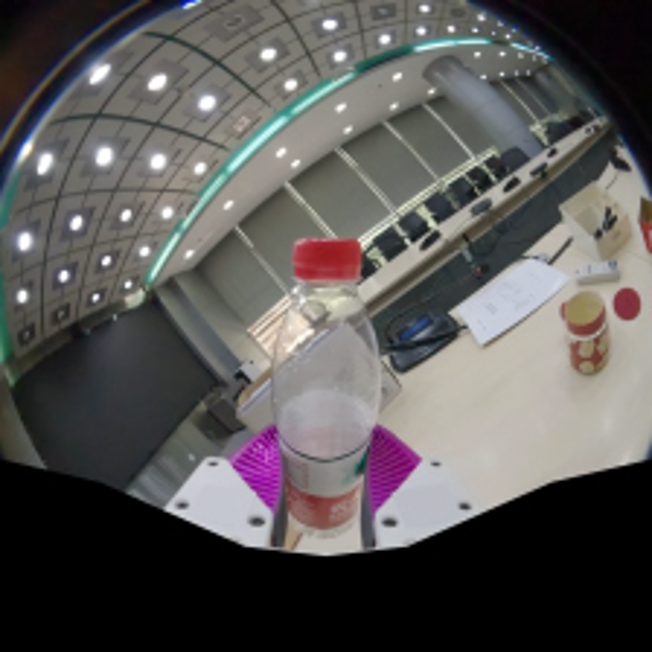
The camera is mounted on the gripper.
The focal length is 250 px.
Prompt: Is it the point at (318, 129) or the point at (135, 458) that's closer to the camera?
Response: point at (135, 458)

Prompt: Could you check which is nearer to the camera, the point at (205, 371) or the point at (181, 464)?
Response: point at (181, 464)

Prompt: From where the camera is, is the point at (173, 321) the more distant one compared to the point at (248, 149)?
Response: yes

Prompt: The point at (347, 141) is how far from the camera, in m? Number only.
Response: 4.35

